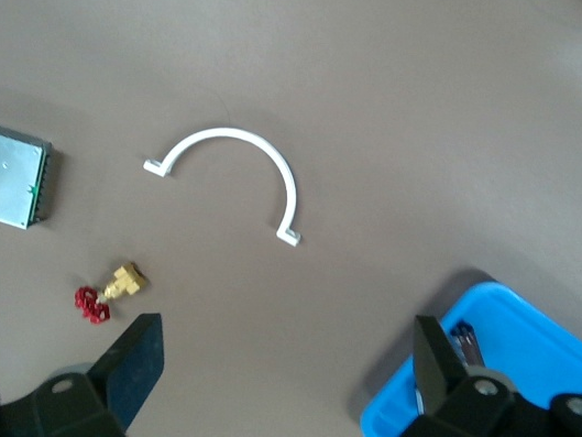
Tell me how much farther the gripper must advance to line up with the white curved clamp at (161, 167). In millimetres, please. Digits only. 328
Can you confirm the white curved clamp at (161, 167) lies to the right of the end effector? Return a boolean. false
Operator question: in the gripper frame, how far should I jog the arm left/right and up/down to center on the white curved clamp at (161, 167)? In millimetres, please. left 166 and up 45
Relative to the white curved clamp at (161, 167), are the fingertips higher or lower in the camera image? lower
